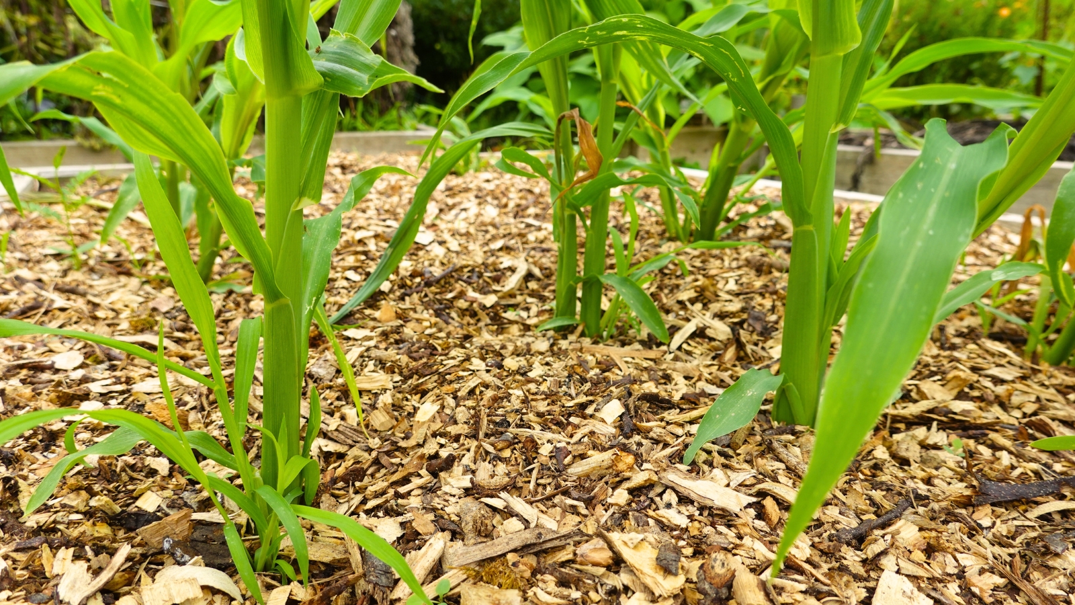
Question: How long is the wood chip at (705, 491) at its longest point?
Answer: About 6.3 centimetres, I think.

Question: width of the wood chip at (705, 491)?
Answer: Best guess: 1.6 centimetres.

Question: depth of the thick green stem at (287, 283)
Answer: Somewhere near 41.3 centimetres.

Question: The small stick at (872, 523) — depth?
Answer: Close to 47.5 centimetres.

